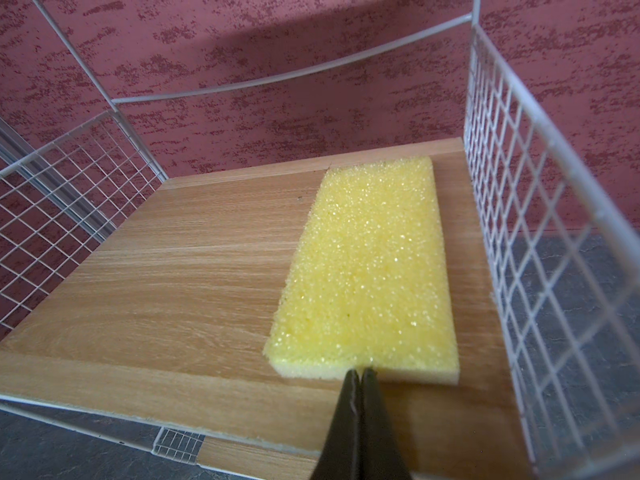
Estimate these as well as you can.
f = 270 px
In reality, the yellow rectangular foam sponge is 7.1 cm wide.
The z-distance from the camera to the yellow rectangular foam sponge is 10.7 cm.
